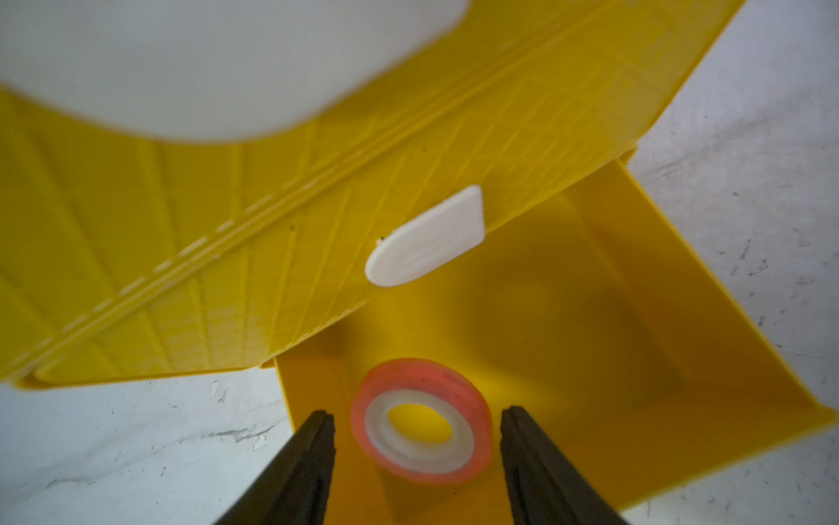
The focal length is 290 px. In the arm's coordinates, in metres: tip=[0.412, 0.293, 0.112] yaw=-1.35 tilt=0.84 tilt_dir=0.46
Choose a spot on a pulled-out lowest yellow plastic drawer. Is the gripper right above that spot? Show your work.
Pulled-out lowest yellow plastic drawer: pixel (584, 318)
Where the gripper would land: (453, 400)
Offset right in the picture: about 0.079 m
Offset up in the picture: about 0.044 m
Picture right, in the arm's axes = (cos(yaw), sin(yaw)) = (cos(-1.35), sin(-1.35)) = (0.219, -0.976)
Picture up, in the arm's axes = (-sin(yaw), cos(yaw)) = (0.976, 0.219)
Move = offset right * picture right + offset up * picture up = 0.079 * (0.219, -0.976) + 0.044 * (0.976, 0.219) = (0.060, -0.067) m
Goal = tip + move = (0.412, 0.293) + (0.060, -0.067) = (0.472, 0.226) m
Distance to move = sqrt(0.060^2 + (-0.067)^2) = 0.090 m
Lined up (within 0.02 m)? 0.090 >= 0.02, so no
